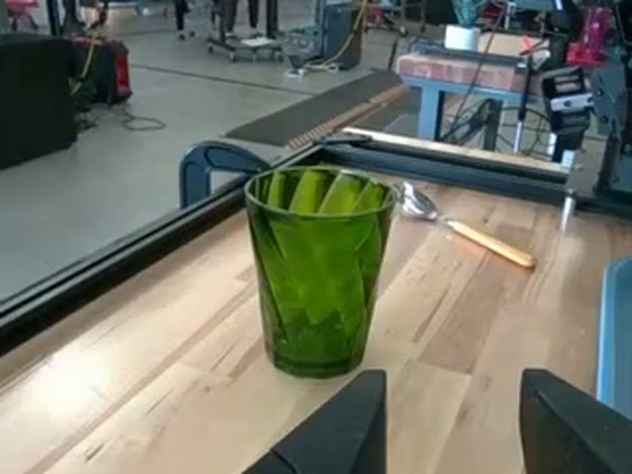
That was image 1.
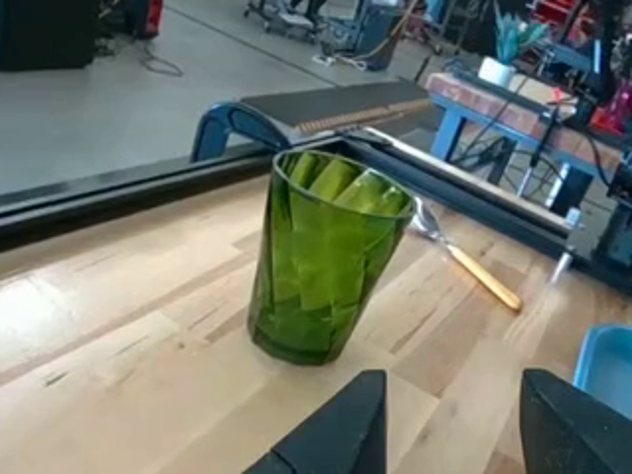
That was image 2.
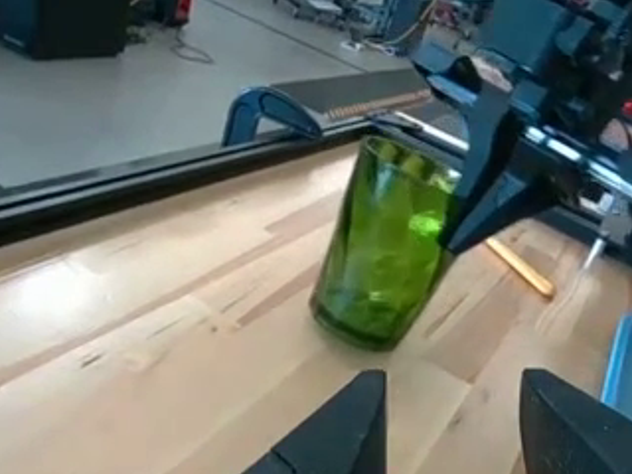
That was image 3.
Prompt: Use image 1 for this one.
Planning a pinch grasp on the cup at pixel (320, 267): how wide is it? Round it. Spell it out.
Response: seven centimetres

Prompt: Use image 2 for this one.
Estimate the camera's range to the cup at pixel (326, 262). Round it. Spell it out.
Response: thirty-seven centimetres

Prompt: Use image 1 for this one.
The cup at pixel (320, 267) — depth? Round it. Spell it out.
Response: thirty-seven centimetres

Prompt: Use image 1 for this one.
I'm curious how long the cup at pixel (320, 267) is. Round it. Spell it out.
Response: fourteen centimetres

